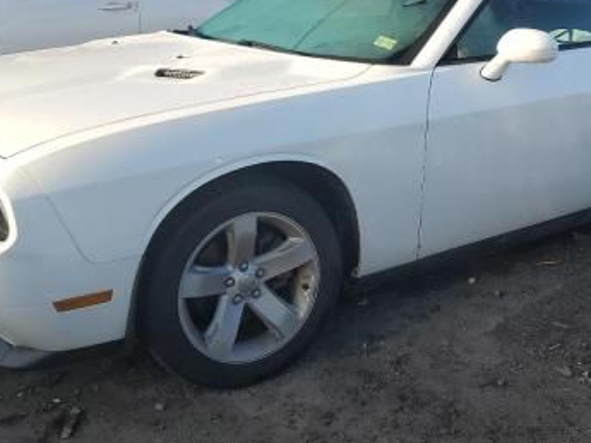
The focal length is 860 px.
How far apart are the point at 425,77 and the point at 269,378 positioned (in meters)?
1.27

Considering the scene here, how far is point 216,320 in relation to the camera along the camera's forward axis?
300 centimetres

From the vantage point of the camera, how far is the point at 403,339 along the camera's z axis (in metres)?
3.46

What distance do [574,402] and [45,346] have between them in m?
1.79

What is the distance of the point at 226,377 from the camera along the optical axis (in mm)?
3048

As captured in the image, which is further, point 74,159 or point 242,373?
point 242,373

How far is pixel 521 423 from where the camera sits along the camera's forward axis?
9.51 feet

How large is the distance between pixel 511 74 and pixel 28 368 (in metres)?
2.14

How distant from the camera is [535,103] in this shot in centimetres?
352

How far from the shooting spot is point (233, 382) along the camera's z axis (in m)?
3.07

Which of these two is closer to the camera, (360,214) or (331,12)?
(360,214)

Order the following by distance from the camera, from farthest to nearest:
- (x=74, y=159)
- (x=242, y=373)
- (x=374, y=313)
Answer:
(x=374, y=313)
(x=242, y=373)
(x=74, y=159)

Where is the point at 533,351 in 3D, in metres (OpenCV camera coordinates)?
(0.94, 0.51, 3.36)

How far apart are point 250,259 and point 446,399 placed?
2.78 ft

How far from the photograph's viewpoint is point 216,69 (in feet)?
11.1

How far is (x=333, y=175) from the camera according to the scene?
3069 mm

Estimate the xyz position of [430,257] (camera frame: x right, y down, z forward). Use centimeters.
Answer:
(55, 14, 346)

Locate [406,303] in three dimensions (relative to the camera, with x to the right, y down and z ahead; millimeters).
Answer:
(490, 359, 3767)

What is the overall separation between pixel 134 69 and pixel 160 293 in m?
1.09

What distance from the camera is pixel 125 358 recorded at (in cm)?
333

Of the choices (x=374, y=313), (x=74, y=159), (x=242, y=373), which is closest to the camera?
(x=74, y=159)

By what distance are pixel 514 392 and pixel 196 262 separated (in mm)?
1227

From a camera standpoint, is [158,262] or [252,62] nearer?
[158,262]
